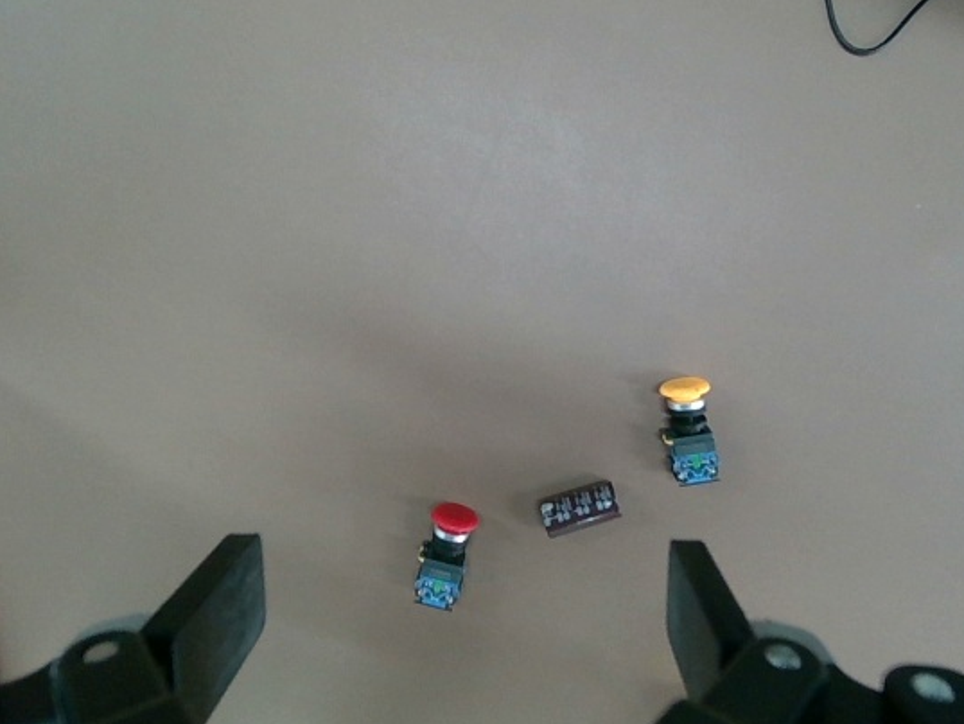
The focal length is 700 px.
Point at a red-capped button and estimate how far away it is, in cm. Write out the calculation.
Pixel: (455, 518)
Endpoints: (433, 519), (478, 519)
Span in pixels = 478 - 433 = 45 px
Physical span ≈ 3.6 cm
Distance from the camera = focal length × physical span / span in pixels = 700 × 3.6 / 45 = 56.0 cm
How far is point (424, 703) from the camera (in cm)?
59.3
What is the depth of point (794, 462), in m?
0.568
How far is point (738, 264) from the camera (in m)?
0.556
